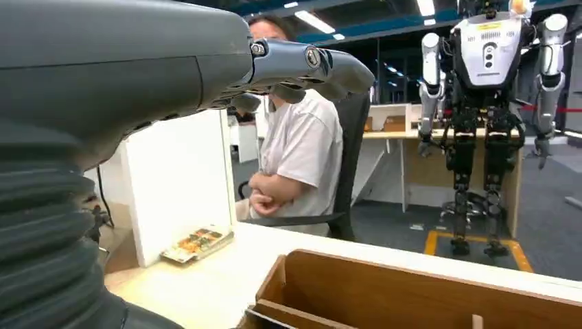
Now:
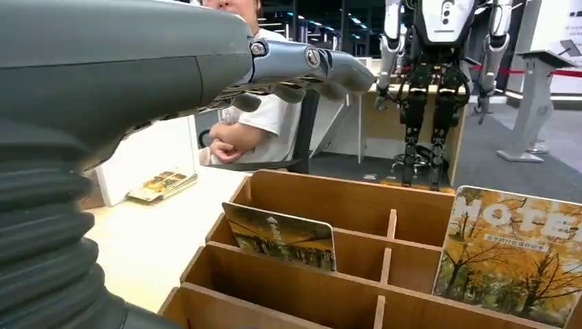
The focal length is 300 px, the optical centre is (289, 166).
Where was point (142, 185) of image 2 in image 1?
[177, 244]
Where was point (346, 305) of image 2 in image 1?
out of view
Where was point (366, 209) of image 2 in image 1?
[437, 309]
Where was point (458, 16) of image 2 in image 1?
[502, 58]
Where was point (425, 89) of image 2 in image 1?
[473, 133]
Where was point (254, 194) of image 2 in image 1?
[289, 278]
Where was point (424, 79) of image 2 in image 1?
[470, 122]
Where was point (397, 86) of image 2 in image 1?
[441, 131]
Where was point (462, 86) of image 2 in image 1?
[514, 129]
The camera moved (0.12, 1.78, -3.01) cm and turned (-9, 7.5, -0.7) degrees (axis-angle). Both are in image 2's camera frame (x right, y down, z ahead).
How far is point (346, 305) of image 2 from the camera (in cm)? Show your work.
Same point in image 1: out of view, so can't triangulate
Depth by eye ≈ 14.8 cm
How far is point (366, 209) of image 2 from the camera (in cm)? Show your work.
Same point in image 1: (437, 309)
Lens distortion: small
With the camera's turn undone = (437, 309) rotated by (9, -7.5, 0.7) degrees = (383, 251)
Parallax in y = 251 − 209 = 42 px
Pixels from centre = 251 − 166 = 85 px
Depth = (focal length × move down − pixels from centre × move ahead) / parallax = (300 × 1.78 − 85 × (-3.01)) / 42 = (534 − (-255.85)) / 42 = 789.85 / 42 = 18.8 cm
